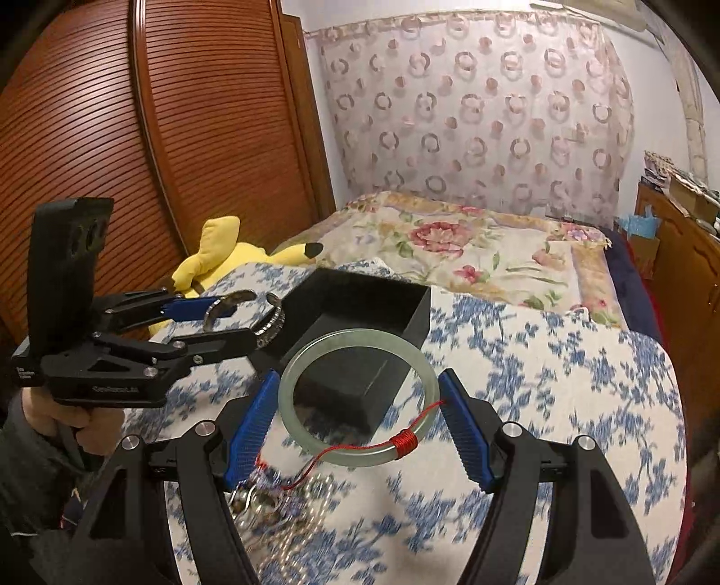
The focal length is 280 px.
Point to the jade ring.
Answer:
[357,392]

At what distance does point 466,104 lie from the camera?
1.41 metres

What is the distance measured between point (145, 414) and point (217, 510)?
0.30 meters

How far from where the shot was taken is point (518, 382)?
8.14 inches

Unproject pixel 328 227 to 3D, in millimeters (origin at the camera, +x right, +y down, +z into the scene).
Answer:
(-130, -327, 1164)

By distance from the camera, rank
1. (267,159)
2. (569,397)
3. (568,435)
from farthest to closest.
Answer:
(267,159)
(569,397)
(568,435)

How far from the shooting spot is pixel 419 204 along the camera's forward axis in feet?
4.28

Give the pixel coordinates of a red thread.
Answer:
[405, 439]

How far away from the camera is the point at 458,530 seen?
0.413ft

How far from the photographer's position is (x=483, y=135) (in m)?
1.49

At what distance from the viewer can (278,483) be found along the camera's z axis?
0.17 meters

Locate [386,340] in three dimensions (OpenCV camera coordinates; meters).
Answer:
(0.014, 0.018, 0.137)

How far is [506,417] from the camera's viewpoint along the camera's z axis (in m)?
0.18

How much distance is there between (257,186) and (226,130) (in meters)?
0.28

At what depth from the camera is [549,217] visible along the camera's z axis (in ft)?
5.21

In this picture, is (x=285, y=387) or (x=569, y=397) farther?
(x=569, y=397)

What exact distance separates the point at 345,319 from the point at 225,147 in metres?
0.93

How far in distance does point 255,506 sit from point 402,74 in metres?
2.23
